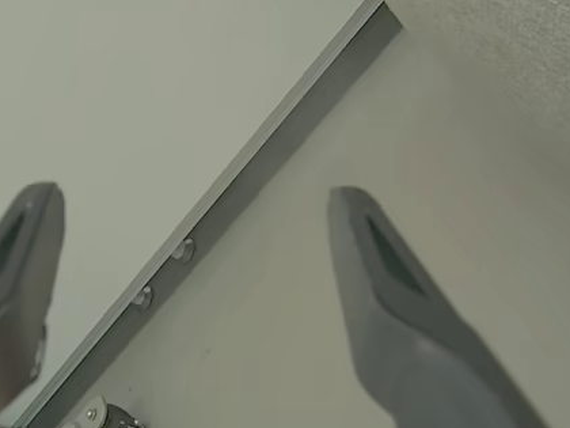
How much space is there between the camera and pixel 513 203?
0.629m

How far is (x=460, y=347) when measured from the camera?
0.082 metres

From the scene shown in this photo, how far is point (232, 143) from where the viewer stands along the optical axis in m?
0.814

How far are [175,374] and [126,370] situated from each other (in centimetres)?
12.9

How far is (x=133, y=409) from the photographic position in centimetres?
92.7

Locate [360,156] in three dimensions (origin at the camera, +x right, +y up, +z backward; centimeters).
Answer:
(8.4, 6.6, -78.5)

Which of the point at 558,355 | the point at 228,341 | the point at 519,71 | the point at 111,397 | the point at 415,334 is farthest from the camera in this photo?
the point at 111,397

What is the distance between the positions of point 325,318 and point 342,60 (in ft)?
1.124

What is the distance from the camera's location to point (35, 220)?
96 mm

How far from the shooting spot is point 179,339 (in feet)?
2.988

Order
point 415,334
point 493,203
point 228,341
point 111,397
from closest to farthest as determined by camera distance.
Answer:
1. point 415,334
2. point 493,203
3. point 228,341
4. point 111,397

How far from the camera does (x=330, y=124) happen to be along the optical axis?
848mm

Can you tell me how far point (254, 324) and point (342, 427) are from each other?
182mm

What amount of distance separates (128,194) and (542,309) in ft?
1.531

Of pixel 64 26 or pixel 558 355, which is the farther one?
pixel 64 26

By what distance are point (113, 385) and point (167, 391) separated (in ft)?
0.476

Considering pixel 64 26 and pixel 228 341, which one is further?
pixel 228 341

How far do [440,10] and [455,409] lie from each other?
29.8cm

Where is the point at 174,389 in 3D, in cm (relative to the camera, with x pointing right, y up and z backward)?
(-14.5, -22.8, -87.9)

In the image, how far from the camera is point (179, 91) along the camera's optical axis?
746 mm

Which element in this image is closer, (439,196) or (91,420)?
(439,196)

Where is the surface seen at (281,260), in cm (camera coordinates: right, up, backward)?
(-0.6, -5.5, -81.9)

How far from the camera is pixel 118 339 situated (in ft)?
3.376
